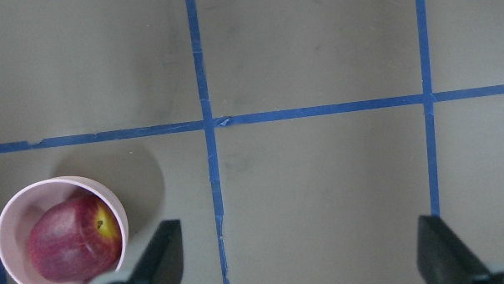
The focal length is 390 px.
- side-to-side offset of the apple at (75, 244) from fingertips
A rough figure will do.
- 18 cm left
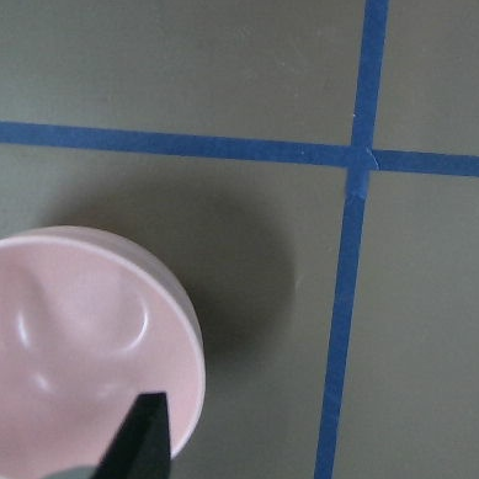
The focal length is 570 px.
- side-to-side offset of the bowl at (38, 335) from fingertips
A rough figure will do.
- 14 cm left
